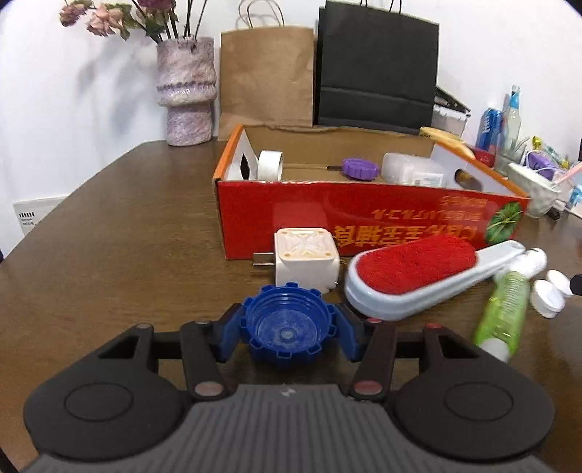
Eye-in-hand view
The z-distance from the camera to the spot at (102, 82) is 50.3 centimeters.
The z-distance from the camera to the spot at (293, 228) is 20.6 centimeters.
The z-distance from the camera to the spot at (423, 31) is 38.2 centimeters.
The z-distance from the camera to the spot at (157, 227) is 26.1 centimeters.
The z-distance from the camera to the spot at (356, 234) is 21.6 centimeters.
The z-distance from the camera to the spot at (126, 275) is 20.0 centimeters.
